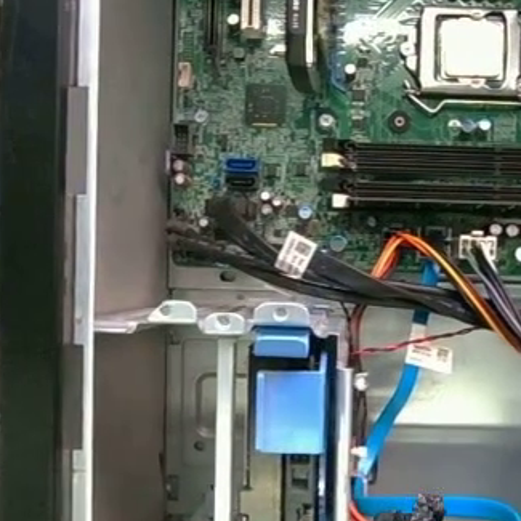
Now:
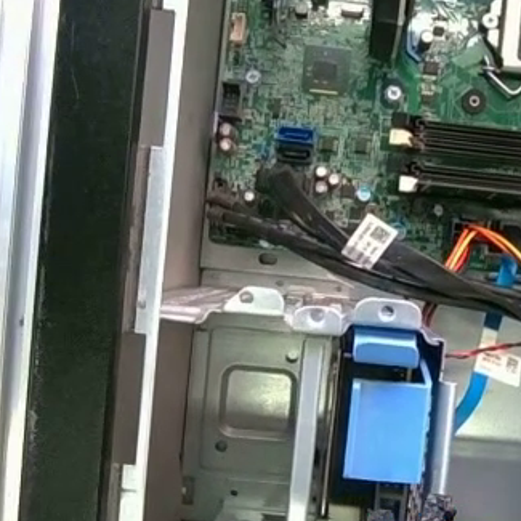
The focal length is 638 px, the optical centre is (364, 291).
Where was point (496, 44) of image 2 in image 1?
[414, 68]
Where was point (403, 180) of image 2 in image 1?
[335, 197]
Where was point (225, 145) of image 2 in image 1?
[179, 179]
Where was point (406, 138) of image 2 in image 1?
[336, 160]
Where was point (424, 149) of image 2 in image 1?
[355, 168]
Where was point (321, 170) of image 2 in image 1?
[265, 194]
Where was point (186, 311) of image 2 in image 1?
[123, 325]
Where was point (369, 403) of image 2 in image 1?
[273, 389]
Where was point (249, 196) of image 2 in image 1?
[203, 222]
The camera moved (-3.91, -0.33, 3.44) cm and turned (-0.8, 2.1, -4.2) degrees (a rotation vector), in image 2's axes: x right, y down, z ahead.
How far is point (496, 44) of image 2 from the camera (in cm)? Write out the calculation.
In image 1: (414, 68)
Lens distortion: small
Without the rotation = (414, 68) rotated by (0.8, -2.1, 4.2) degrees = (407, 62)
Shift in x = 407 − 496 = -89 px
Pixels from centre = 407 − 364 = 43 px
Depth = (focal length × move right − pixels from centre × move ahead) / shift = (638 × (-3.91) − 43 × 3.44) / (-89) = (-2494.58 − 147.92) / (-89) = -2642.5 / (-89) = 29.7 cm
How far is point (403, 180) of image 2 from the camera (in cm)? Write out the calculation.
In image 1: (335, 197)
Lens distortion: small
Without the rotation = (335, 197) rotated by (0.8, -2.1, 4.2) degrees = (319, 185)
Shift in x = 319 − 403 = -84 px
Pixels from centre = 319 − 364 = -45 px
Depth = (focal length × move right − pixels from centre × move ahead) / shift = (638 × (-3.91) − (-45) × 3.44) / (-84) = (-2494.58 − (-154.8)) / (-84) = -2339.78 / (-84) = 27.9 cm
